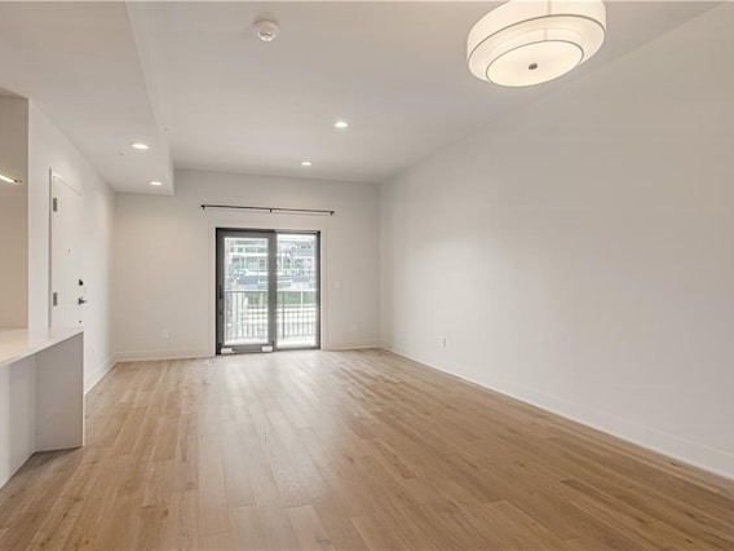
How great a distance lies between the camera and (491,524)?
2.03m

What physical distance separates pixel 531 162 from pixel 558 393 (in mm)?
2142

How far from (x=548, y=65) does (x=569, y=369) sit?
2.47 metres

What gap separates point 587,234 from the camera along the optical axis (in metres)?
3.51

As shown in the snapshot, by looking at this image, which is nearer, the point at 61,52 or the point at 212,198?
the point at 61,52

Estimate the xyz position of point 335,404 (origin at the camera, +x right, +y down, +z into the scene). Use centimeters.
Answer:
(-30, 121, 395)

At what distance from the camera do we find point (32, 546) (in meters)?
1.80

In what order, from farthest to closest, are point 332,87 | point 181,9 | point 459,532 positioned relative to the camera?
point 332,87
point 181,9
point 459,532

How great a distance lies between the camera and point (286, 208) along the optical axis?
22.2 ft

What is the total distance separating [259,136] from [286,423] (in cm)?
321

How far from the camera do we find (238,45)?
2909mm

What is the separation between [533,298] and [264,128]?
3299mm

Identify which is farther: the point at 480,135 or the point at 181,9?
the point at 480,135

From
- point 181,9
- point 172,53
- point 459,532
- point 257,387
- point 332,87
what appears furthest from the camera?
point 257,387

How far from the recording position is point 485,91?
375 centimetres

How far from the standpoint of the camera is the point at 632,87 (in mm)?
3156

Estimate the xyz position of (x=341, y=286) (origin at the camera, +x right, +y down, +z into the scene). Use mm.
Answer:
(-436, 184, 7110)

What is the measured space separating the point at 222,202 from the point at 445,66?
4294 millimetres

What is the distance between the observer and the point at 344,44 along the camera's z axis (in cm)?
294

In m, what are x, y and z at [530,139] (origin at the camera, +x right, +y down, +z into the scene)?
(1.55, -1.30, 4.07)

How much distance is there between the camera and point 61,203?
3.61 metres

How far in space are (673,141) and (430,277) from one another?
10.7 ft

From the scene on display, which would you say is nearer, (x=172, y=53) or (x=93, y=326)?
(x=172, y=53)
